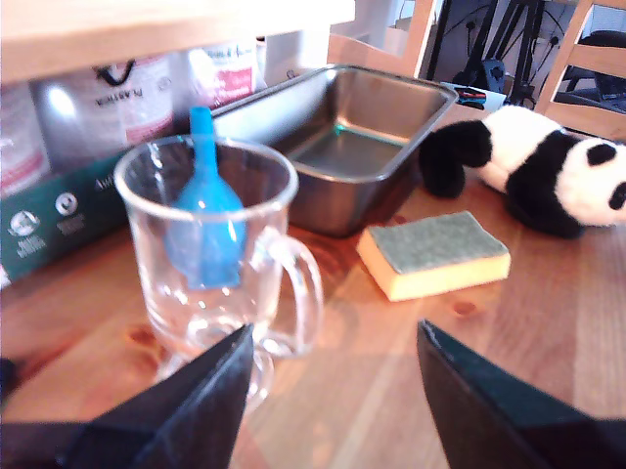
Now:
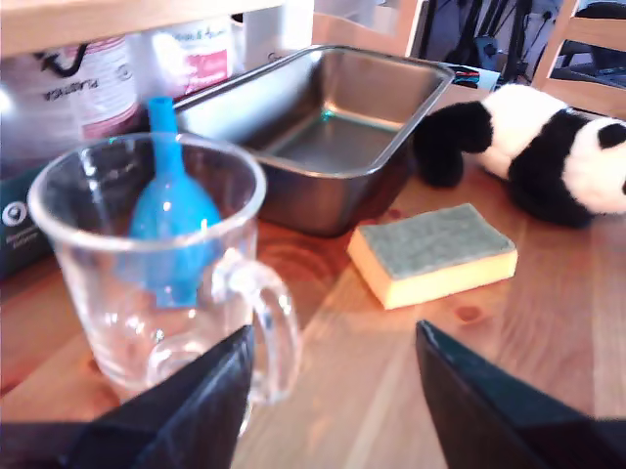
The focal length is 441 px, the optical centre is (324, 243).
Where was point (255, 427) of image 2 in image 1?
[275, 393]
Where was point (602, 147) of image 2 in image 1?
[590, 164]
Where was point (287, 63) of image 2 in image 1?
[304, 81]
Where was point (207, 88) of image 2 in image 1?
[234, 100]
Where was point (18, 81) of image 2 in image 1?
[76, 88]
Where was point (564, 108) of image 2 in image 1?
[558, 129]
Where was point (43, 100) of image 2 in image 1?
[95, 105]
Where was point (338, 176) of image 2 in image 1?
[351, 180]
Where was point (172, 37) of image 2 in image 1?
[206, 54]
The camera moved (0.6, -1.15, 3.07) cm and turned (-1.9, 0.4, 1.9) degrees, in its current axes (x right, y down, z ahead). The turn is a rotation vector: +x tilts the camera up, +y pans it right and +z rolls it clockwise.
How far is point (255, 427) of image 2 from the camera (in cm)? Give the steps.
Same point in image 1: (275, 393)
Lens distortion: small
Corrected for the turn = (275, 393) rotated by (1.9, -0.4, -1.9) degrees = (277, 379)
Parallax in y = 379 - 427 = -48 px
Pixels from centre = 379 - 243 = 136 px
Depth = (focal length * move down - pixels from centre * move ahead) / parallax = (441 * (-1.15) - 136 * 3.07) / (-48) = (-507.15 - 417.52) / (-48) = -924.67 / (-48) = 19.3 cm
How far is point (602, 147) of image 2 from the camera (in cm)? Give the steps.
Same point in image 1: (590, 164)
Lens distortion: small
Corrected for the turn = (590, 164) rotated by (1.9, -0.4, -1.9) degrees = (585, 140)
Parallax in x = 585 - 602 = -17 px
Pixels from centre = 585 - 324 = 261 px
Depth = (focal length * move right - pixels from centre * move ahead) / parallax = (441 * 0.6 - 261 * 3.07) / (-17) = (264.6 - 801.27) / (-17) = -536.67 / (-17) = 31.6 cm
